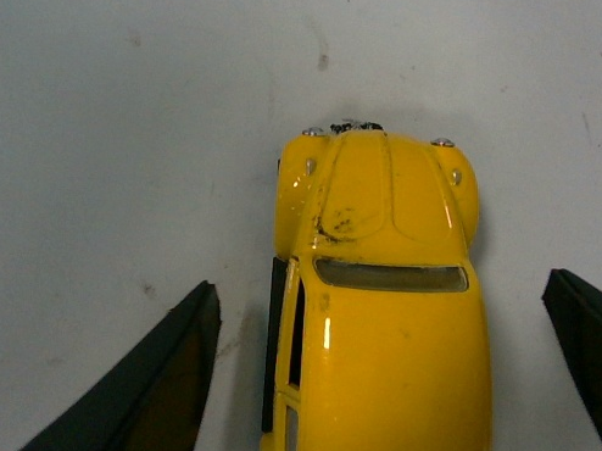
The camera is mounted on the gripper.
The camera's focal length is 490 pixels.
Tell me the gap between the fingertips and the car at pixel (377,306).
0.8 cm, roughly.
